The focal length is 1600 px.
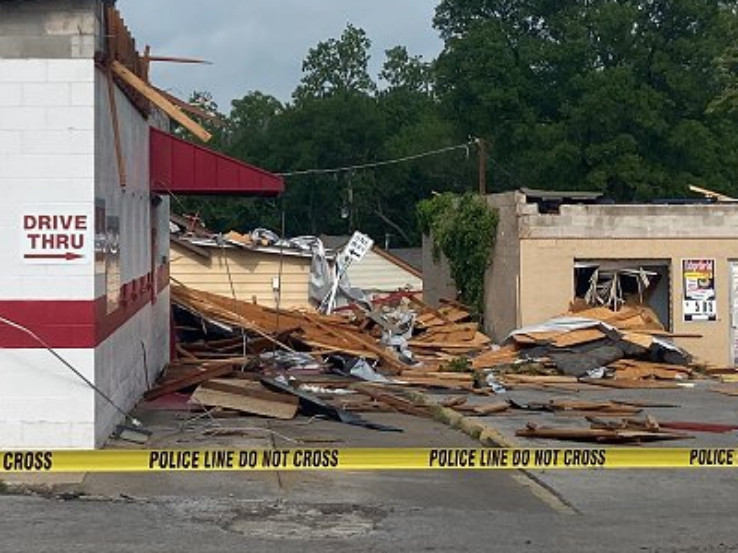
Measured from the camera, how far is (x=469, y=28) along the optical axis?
76.7m

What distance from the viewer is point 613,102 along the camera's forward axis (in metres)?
68.7

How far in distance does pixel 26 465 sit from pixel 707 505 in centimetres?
725

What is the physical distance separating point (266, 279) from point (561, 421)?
2287 cm

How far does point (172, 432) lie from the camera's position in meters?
17.9

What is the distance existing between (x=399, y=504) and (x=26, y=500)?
121 inches

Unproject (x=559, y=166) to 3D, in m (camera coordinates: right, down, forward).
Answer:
(8.33, -4.79, 69.36)

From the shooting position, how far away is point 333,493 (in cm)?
1412

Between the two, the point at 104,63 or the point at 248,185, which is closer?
the point at 104,63

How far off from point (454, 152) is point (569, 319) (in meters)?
47.3

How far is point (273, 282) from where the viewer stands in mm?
42761

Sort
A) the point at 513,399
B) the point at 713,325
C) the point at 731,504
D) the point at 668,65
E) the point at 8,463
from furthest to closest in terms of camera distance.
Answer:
the point at 668,65 → the point at 713,325 → the point at 513,399 → the point at 731,504 → the point at 8,463

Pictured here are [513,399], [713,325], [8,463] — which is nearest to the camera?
[8,463]

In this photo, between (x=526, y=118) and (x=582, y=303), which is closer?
(x=582, y=303)

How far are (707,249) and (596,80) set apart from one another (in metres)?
38.2

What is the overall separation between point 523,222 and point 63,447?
62.5ft

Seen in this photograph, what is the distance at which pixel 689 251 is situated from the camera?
32.7 meters

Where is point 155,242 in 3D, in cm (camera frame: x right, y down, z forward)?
(-317, -51, 2429)

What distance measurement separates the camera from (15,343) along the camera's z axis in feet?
50.8

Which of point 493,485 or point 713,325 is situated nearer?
point 493,485

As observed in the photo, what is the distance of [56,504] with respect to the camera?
13.3 metres

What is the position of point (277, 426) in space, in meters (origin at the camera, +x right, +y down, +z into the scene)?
(-1.06, 1.76, 18.89)

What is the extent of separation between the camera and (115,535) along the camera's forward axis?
38.6 feet
